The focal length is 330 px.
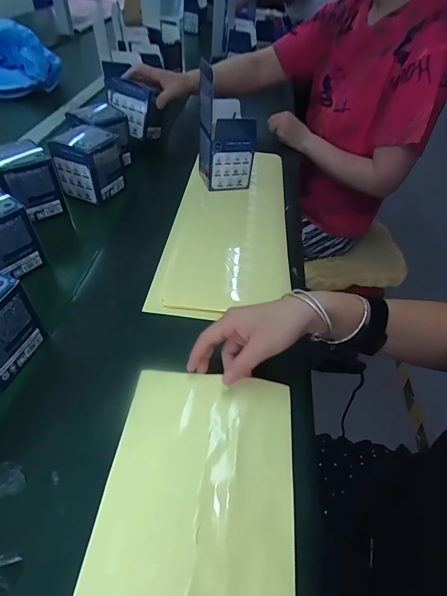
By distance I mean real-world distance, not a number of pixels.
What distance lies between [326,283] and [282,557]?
814 millimetres

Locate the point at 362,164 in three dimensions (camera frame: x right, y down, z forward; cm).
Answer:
(31.0, -29.1, 76.5)

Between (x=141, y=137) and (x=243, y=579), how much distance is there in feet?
2.42

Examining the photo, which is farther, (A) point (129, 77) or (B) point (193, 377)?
(A) point (129, 77)

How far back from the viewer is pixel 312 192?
87.8 cm

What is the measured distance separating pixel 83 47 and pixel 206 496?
5.717ft

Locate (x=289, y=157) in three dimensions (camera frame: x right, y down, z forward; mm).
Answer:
(162, -338, 846)

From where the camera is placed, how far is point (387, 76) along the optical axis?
687 mm

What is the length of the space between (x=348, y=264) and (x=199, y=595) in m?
0.90

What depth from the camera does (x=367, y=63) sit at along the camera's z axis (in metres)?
0.72

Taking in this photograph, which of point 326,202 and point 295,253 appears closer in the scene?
point 295,253

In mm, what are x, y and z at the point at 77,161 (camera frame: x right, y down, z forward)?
(-232, -213, 550)

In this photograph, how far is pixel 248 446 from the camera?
30.5 cm

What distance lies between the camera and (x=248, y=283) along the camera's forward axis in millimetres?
904

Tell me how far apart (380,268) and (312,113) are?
46.0 cm

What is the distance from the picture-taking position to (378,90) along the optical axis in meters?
0.73

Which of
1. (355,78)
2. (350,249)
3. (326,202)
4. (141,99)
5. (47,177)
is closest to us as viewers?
(47,177)

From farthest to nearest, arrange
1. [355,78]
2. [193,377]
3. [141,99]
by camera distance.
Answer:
[355,78] → [141,99] → [193,377]

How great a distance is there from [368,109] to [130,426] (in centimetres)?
81.1

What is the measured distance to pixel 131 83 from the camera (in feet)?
2.24

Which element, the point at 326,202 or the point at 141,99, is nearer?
the point at 141,99

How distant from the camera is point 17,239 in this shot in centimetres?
42.9

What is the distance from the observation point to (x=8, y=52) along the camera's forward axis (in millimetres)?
973
